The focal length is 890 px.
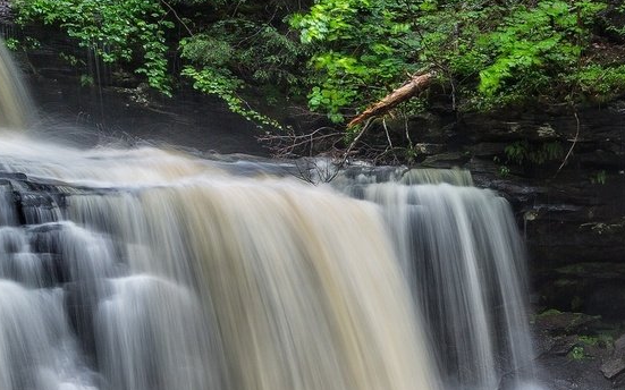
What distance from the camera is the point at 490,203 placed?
9790 millimetres

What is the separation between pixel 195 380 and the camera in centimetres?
778

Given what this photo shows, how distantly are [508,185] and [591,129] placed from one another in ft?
3.53

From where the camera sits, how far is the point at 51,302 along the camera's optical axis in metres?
7.42

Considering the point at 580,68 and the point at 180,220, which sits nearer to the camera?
the point at 180,220

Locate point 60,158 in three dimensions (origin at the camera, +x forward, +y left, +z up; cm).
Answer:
(1003, 284, 42)

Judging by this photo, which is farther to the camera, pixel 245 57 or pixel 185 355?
pixel 245 57

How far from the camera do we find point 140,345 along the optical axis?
768 cm

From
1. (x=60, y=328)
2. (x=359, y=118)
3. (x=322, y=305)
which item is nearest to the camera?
(x=60, y=328)

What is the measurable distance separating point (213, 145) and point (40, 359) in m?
4.68

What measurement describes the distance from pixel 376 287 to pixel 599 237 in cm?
257

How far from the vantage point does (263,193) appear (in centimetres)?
911

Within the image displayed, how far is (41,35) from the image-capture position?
11.3 metres

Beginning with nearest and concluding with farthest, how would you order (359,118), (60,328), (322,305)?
(60,328) < (322,305) < (359,118)

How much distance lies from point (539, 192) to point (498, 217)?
0.54 metres

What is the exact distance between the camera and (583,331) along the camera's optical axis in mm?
9636

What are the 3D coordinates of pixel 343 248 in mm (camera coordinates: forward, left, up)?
(9069, -310, -536)

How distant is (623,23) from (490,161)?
9.20ft

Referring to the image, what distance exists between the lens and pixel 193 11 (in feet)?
40.4

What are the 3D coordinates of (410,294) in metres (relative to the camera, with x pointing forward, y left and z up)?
(9.35, -1.01, -1.02)

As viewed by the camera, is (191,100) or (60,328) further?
(191,100)

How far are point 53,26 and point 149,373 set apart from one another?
5.66 m

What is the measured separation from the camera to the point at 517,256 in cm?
976
